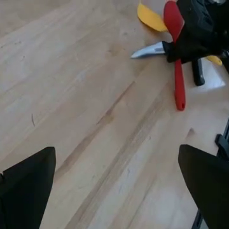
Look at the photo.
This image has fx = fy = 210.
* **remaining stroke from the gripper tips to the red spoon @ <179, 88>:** 25.7 cm
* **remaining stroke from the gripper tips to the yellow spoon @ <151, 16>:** 30.1 cm
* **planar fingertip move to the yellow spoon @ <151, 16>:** 8.6 cm to the right; 9.7 cm up
